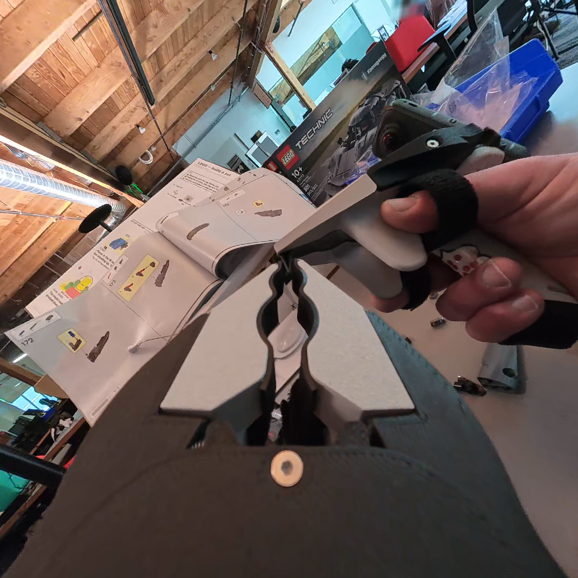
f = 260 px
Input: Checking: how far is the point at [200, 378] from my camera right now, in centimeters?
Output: 7.1 centimeters
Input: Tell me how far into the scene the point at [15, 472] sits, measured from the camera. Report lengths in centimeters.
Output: 71.0 centimeters
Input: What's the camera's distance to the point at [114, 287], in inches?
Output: 16.6 inches
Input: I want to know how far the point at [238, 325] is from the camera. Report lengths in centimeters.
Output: 8.9 centimeters
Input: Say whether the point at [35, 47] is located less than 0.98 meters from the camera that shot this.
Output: nope
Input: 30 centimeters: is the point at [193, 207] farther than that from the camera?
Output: yep
